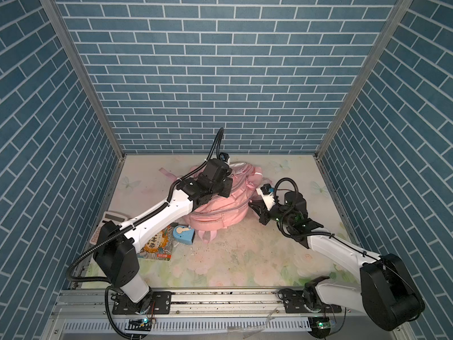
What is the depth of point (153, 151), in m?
1.276
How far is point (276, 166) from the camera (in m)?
1.195
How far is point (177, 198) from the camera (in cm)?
53.7
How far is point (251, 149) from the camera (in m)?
1.257
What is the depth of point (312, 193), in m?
1.079
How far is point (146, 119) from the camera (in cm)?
108.5
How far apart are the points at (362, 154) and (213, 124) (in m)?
0.704
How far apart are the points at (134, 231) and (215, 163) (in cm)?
27.1
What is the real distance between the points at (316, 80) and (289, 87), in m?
0.116
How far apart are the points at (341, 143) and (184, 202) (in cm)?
94.5
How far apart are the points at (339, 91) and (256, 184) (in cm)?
59.1
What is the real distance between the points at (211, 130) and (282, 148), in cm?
45.5
